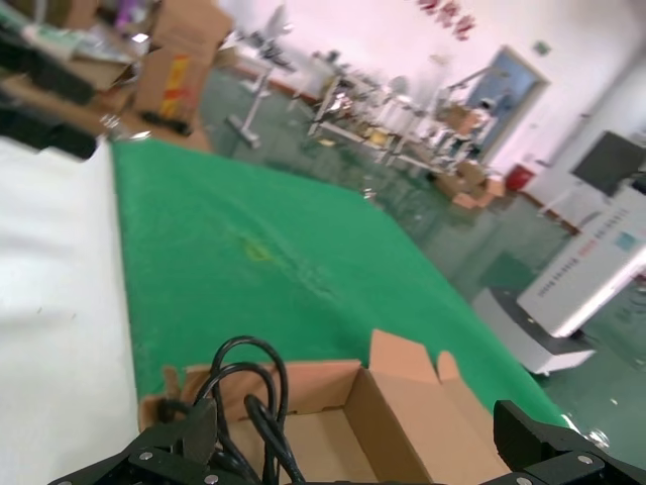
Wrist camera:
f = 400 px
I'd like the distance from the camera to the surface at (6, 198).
The camera is 16.5 in from the surface at (6, 198).

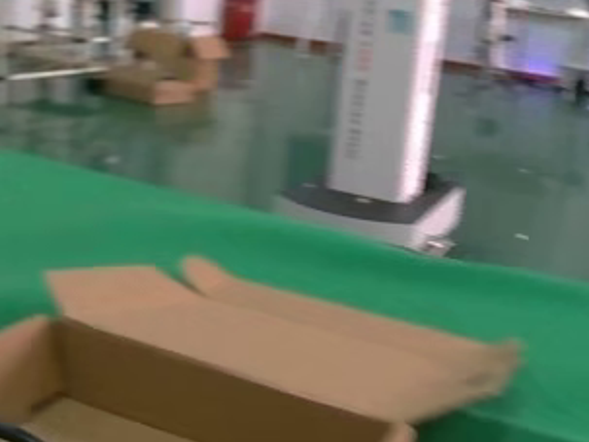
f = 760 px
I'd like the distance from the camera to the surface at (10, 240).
The camera is 29.7 in from the surface at (10, 240).

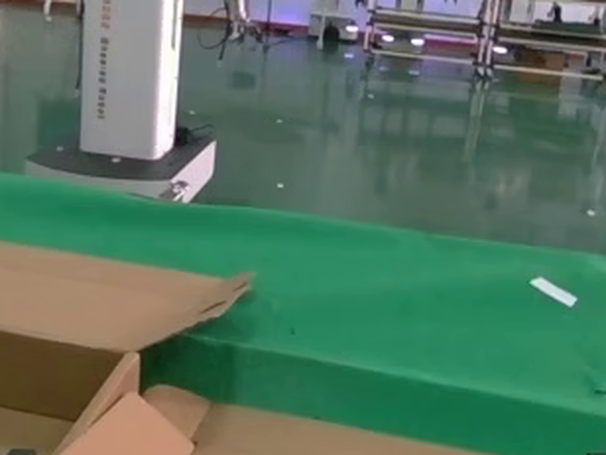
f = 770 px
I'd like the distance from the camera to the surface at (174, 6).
The camera is 96.0 in from the surface at (174, 6).

